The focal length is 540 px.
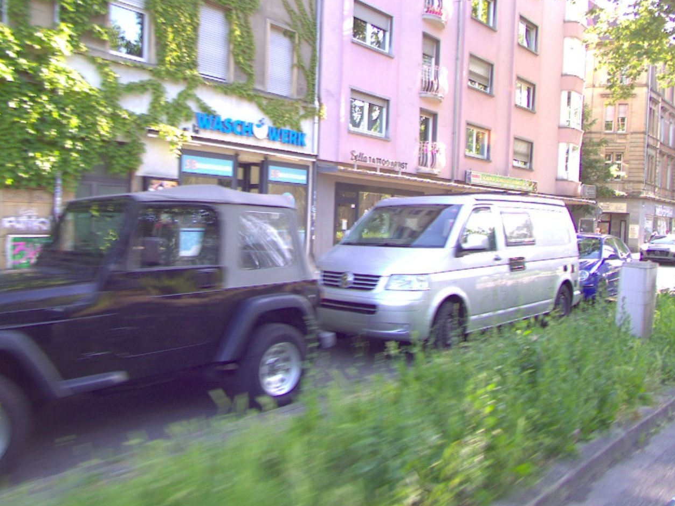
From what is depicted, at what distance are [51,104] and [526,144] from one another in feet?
76.7

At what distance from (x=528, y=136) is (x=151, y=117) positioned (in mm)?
20782

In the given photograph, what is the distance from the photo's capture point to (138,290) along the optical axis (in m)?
3.58

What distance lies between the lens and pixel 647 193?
143ft

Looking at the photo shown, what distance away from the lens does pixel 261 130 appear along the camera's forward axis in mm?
14727

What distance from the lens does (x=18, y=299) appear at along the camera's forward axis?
2995 millimetres

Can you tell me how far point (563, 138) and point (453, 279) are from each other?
27.9m

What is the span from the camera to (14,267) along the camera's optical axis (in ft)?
12.2

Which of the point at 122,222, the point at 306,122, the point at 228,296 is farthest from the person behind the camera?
the point at 306,122

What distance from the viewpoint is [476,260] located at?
269 inches

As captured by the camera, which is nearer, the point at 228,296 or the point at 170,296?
the point at 170,296

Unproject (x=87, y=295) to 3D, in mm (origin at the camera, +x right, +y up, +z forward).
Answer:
(-1620, -269, 3297)

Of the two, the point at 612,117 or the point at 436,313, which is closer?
the point at 436,313

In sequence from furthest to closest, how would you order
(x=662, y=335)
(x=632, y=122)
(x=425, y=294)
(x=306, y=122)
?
(x=632, y=122) > (x=306, y=122) > (x=662, y=335) > (x=425, y=294)

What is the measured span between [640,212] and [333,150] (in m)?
35.4

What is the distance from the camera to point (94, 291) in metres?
3.33

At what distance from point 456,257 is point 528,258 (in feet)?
6.05

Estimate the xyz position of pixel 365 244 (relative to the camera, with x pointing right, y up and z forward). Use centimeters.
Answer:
(33, 10, 690)

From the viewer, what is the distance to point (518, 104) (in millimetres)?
26705

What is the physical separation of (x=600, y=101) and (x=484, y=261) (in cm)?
4256

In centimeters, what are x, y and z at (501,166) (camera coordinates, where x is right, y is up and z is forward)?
(742, 388, 2593)

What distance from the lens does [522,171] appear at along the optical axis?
27432mm

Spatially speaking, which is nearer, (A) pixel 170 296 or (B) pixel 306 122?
(A) pixel 170 296
